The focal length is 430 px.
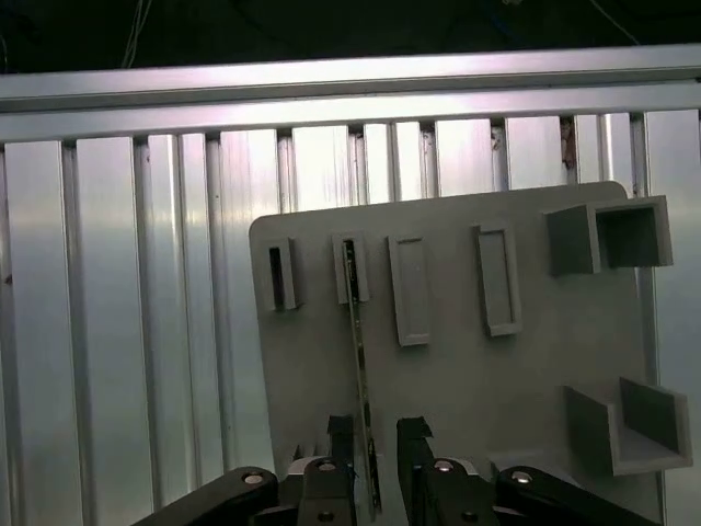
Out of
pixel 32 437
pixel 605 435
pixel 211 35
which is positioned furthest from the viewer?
pixel 211 35

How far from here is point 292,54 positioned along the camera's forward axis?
1058 millimetres

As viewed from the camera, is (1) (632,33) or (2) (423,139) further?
(1) (632,33)

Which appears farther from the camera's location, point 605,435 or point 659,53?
point 659,53

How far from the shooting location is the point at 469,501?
0.095m

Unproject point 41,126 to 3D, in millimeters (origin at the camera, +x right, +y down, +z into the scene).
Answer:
(-172, -79, 238)

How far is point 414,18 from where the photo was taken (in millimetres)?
1057

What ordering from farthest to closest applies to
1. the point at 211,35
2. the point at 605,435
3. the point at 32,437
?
1. the point at 211,35
2. the point at 32,437
3. the point at 605,435

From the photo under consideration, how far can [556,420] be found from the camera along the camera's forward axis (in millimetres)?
234

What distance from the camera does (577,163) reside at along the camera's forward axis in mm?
243

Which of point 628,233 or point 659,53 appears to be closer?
point 628,233

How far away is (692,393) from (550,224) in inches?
5.09

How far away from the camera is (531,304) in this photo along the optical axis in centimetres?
23.5

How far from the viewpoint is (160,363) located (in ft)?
0.786

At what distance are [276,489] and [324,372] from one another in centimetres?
12.6

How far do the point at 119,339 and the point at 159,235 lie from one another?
0.202 ft

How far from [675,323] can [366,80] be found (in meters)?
0.222

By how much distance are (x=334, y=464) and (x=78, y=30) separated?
1.328 metres

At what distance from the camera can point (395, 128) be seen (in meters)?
0.242

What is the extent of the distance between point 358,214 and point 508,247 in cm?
8.0

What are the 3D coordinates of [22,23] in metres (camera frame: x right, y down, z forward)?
(-0.812, -0.606, 1.063)

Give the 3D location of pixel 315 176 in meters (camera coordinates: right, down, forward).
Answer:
(-0.019, -0.051, 0.241)

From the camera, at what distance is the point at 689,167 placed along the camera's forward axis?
9.60 inches
